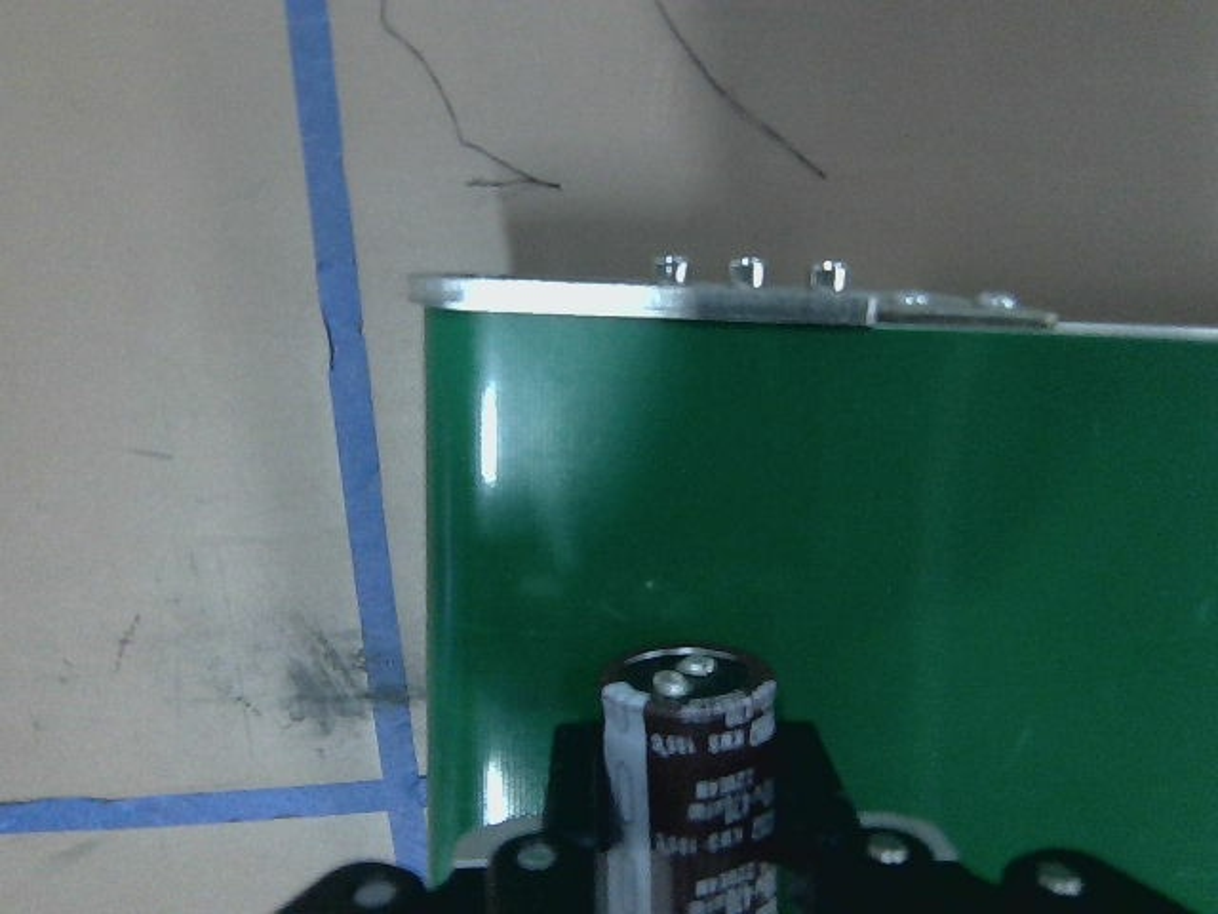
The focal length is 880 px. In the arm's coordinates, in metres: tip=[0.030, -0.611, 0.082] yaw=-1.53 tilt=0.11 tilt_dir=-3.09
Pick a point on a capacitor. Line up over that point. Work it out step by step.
Capacitor: pixel (691, 762)
Where the gripper would land: (682, 776)
Offset right in the picture ≈ 0.000 m
Offset up in the picture ≈ 0.015 m
Picture right, in the arm's axes = (cos(yaw), sin(yaw)) = (cos(-1.53), sin(-1.53)) = (0.041, -0.999)
Picture up, in the arm's axes = (-sin(yaw), cos(yaw)) = (0.999, 0.041)
Move = offset right × picture right + offset up × picture up = 0.000 × (0.041, -0.999) + 0.015 × (0.999, 0.041) = (0.015, 0.001) m
Goal = tip + move = (0.030, -0.611) + (0.015, 0.001) = (0.045, -0.610) m
Distance to move = √(0.015² + 0.001²) = 0.015 m
Lined up before moving (within 0.02 m)? 0.015 < 0.02, so yes
